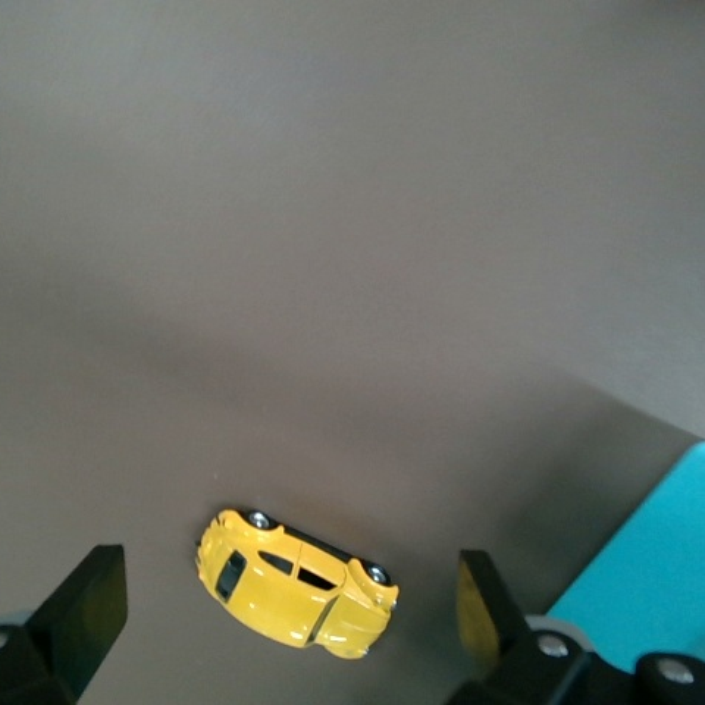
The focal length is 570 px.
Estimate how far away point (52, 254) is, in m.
0.276
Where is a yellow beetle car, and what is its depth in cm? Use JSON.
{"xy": [298, 591], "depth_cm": 27.4}
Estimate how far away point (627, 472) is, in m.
0.291
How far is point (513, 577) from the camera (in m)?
0.305
